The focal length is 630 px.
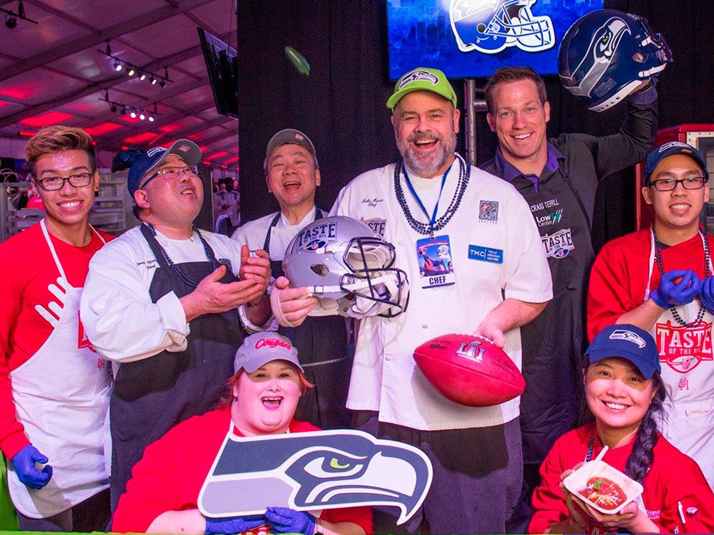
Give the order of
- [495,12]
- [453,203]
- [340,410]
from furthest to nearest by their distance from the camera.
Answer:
[495,12] > [340,410] > [453,203]

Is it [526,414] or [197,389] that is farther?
[526,414]

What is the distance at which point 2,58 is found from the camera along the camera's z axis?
1220 centimetres

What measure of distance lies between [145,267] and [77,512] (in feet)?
3.61

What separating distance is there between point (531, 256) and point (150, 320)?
4.63ft

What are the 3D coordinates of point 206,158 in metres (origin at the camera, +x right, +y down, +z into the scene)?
(-6.04, -4.40, 25.59)

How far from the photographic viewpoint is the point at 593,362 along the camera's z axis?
204 centimetres

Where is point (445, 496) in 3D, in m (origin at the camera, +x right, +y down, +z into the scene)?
(0.32, 0.83, 2.30)

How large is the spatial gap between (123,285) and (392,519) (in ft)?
4.29

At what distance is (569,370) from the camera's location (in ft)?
9.83

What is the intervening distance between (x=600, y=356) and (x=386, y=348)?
0.75 meters

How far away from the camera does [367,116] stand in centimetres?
464

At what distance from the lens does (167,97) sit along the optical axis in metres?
18.0

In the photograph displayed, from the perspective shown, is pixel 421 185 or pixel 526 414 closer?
pixel 421 185

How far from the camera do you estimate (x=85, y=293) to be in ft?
7.48

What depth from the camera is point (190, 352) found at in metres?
2.42

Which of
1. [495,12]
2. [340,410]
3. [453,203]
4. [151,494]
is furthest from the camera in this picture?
[495,12]

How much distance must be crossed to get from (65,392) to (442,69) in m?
3.19

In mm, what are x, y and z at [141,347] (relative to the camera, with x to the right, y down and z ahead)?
(-747, 279, 2212)

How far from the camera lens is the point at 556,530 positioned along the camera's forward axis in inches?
75.0

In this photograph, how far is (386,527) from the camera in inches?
93.6

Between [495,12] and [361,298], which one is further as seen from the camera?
[495,12]

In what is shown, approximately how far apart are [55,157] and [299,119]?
2.36 m
